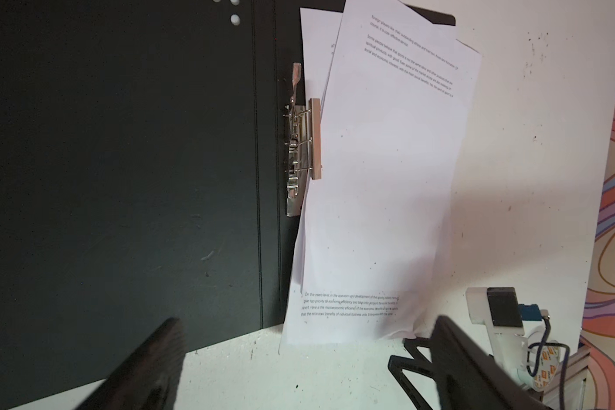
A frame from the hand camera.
Horizontal direction for moving the black folder to the metal spine clip? (left/right) right
If the gripper travels 30 cm the way it's pointing, do its fingertips pass the point level with the black folder? Return a boolean. True
